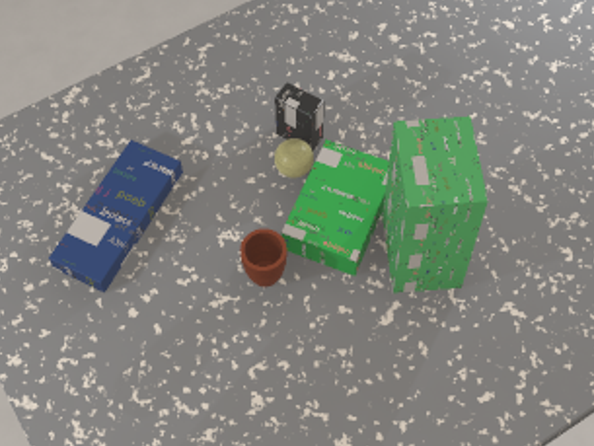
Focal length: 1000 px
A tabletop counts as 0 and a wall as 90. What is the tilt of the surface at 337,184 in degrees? 0 deg
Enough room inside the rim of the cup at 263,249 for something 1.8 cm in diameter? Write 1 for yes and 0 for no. 1
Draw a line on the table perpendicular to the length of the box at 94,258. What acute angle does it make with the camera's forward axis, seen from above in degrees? 64 deg
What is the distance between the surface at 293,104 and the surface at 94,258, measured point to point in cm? 26.0 cm
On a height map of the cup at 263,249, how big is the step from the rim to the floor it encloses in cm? 5.0 cm
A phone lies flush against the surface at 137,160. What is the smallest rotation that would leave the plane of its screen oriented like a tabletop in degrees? 0 deg
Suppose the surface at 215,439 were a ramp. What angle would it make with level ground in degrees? 0 deg
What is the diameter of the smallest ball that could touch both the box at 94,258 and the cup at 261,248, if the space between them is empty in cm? 11.6 cm
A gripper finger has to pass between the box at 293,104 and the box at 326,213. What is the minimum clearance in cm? 1.5 cm
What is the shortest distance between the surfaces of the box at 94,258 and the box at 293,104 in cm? 11.4 cm
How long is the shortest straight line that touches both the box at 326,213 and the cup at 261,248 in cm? 1.0 cm
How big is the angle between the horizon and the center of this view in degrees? 62 deg
